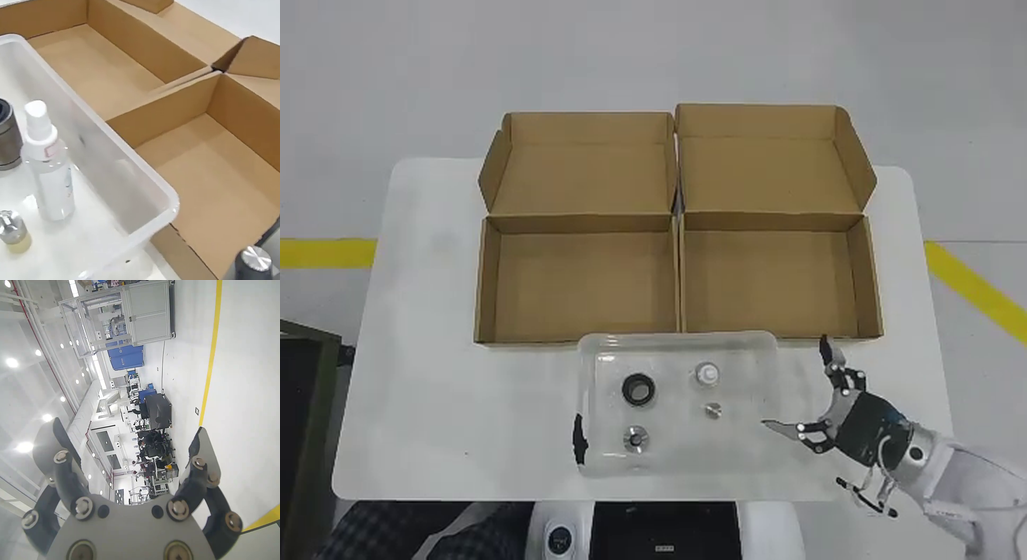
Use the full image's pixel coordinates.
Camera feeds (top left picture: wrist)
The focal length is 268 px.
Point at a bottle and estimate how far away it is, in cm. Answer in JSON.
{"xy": [50, 168], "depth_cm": 21.8}
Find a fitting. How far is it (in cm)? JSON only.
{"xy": [11, 227], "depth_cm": 24.0}
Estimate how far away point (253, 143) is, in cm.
35.9
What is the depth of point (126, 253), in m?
0.18
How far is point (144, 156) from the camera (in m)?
0.35
